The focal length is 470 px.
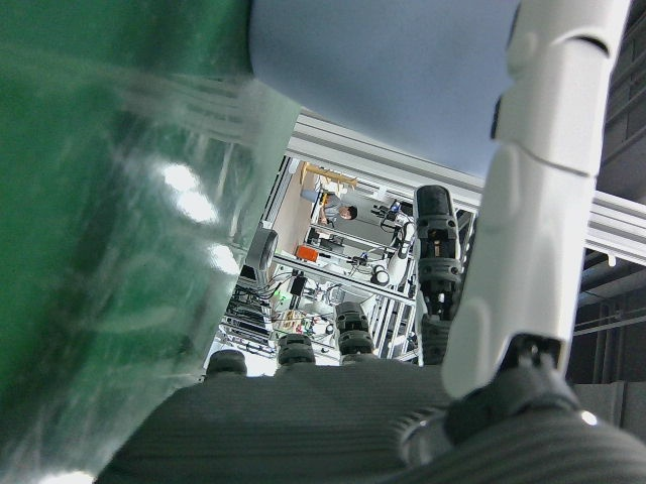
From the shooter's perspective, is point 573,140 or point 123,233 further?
point 123,233

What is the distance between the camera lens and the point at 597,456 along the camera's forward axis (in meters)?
0.066

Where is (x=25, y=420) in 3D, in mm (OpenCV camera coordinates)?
(-61, 36, 94)

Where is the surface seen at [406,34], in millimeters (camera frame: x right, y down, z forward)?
(21, -53, 118)

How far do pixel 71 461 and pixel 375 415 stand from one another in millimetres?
89

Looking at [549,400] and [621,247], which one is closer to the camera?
[549,400]

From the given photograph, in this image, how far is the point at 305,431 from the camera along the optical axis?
86 mm

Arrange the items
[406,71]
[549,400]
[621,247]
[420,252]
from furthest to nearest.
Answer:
1. [621,247]
2. [420,252]
3. [406,71]
4. [549,400]

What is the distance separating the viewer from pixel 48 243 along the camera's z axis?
79mm

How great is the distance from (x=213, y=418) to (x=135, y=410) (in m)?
0.091

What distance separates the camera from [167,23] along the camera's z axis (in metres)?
0.089

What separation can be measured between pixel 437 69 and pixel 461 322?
7.1 centimetres

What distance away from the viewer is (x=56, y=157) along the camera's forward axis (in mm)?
72

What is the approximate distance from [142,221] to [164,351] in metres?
0.078

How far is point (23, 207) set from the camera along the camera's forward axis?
69 millimetres

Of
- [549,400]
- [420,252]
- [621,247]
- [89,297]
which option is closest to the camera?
[549,400]

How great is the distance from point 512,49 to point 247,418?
0.269 ft

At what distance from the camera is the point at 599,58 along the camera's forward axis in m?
0.075

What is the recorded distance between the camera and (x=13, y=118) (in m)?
0.060

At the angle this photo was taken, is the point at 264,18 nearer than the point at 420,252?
Yes

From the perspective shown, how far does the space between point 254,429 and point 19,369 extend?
0.146 feet

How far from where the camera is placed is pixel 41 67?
61 mm

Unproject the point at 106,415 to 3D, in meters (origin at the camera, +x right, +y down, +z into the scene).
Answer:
(-0.065, 0.051, 0.139)
